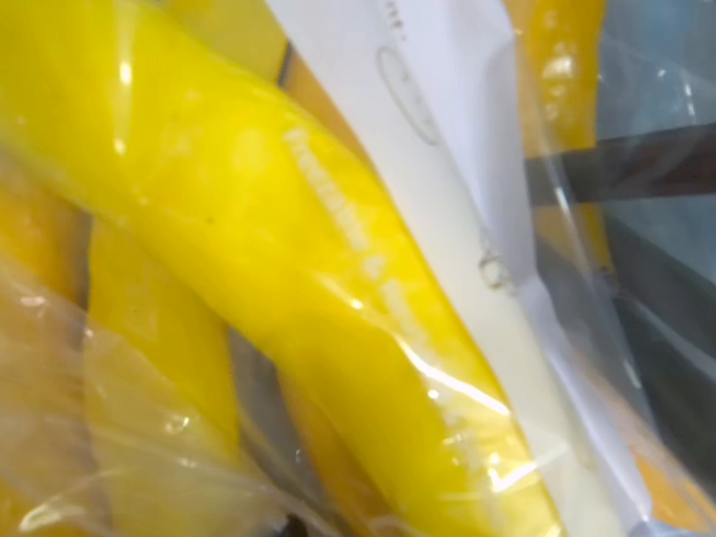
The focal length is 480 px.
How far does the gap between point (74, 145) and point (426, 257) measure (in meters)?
0.052

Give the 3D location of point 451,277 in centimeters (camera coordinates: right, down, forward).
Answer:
(1.4, 0.1, 7.7)

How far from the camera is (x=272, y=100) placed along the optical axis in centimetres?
6.5

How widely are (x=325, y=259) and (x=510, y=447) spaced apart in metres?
0.040

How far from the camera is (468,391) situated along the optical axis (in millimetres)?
77

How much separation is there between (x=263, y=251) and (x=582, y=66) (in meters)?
0.087

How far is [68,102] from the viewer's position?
5.8 centimetres

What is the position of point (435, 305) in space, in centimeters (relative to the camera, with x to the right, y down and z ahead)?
(1.1, 0.5, 7.5)

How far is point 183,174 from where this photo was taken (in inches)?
2.41

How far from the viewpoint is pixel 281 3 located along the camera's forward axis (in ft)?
0.235

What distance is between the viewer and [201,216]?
62 mm

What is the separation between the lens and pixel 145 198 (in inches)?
2.40

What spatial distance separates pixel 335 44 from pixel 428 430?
57mm

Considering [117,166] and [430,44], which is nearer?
[117,166]

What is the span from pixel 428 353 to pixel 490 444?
1.7cm

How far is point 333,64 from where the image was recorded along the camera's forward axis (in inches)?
2.87

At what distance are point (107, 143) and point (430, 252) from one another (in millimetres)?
48

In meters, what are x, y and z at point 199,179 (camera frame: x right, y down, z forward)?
(-0.021, -0.011, 0.062)

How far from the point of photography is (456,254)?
3.04 inches

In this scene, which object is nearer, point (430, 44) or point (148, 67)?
point (148, 67)
